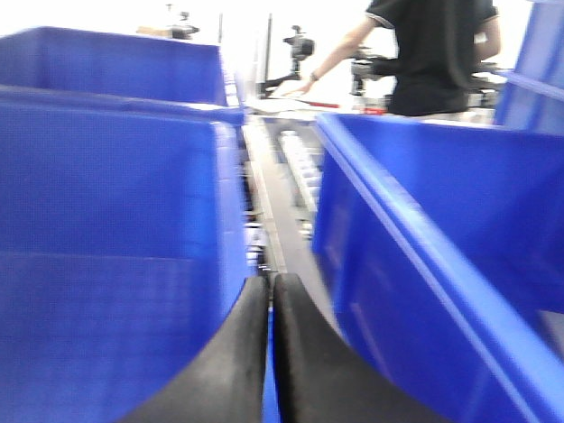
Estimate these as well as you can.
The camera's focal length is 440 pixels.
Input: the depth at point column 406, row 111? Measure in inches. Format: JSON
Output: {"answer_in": 68.9}
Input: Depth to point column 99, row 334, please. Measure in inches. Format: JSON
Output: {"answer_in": 14.7}
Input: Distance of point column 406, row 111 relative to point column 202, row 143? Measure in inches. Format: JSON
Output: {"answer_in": 58.3}
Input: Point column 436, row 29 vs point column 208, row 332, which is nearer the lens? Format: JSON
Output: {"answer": "point column 208, row 332"}
